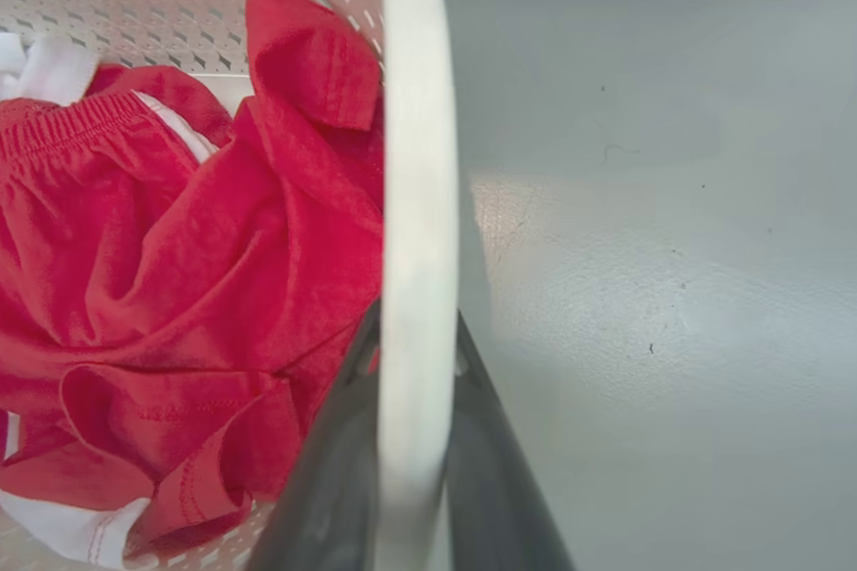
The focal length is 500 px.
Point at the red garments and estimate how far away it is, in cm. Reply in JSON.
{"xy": [115, 298], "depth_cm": 17.0}
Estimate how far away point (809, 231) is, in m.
0.218
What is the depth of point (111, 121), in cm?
17.4
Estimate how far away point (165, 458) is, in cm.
17.6
